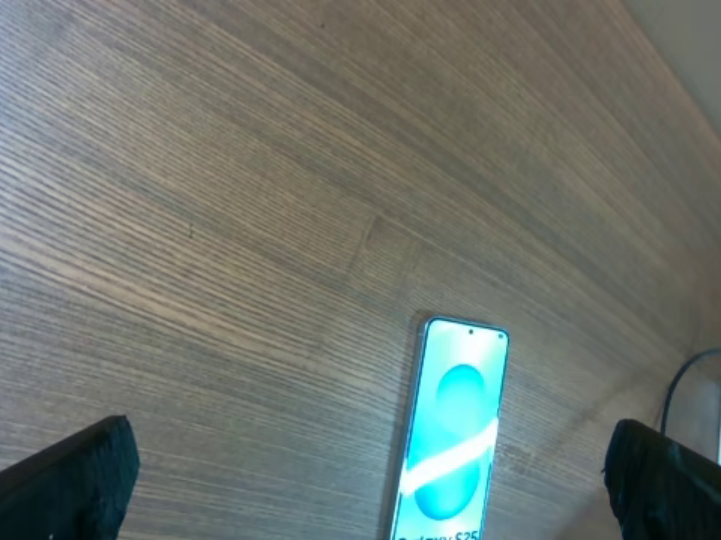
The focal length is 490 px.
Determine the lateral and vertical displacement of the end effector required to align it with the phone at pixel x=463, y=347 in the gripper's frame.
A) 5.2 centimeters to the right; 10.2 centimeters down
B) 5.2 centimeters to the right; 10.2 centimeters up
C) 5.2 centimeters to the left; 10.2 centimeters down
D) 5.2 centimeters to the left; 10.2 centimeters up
A
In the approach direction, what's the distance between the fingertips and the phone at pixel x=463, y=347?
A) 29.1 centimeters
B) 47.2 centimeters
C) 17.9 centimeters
C
